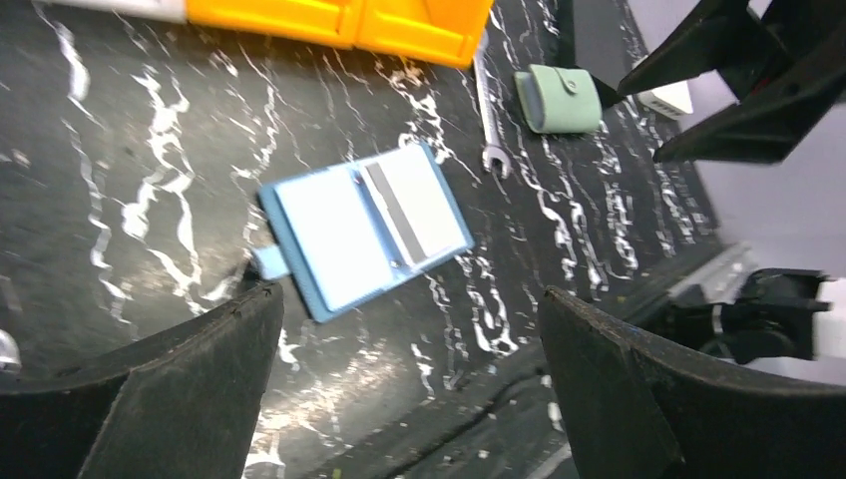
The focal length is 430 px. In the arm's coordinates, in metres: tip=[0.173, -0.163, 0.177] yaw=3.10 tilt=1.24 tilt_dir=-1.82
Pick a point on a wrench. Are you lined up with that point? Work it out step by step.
Wrench: at (495, 155)
Where the gripper would land if it went straight down: (277, 334)
Gap right in the image: about 0.193 m
Gap up in the image: about 0.185 m
Image right, in the arm's axes = (cos(yaw), sin(yaw)) = (cos(3.10), sin(3.10)) = (-0.999, 0.042)
Image up, in the arm's axes = (-sin(yaw), cos(yaw)) = (-0.042, -0.999)
Move = gap right * image right + gap up * image up = 0.193 * (-0.999, 0.042) + 0.185 * (-0.042, -0.999) = (-0.201, -0.177) m
Goal = tip + move = (0.173, -0.163) + (-0.201, -0.177) = (-0.028, -0.340) m
Distance to move = sqrt((-0.201)^2 + (-0.177)^2) = 0.268 m
Lined up (within 0.02 m)? 0.268 >= 0.02, so no
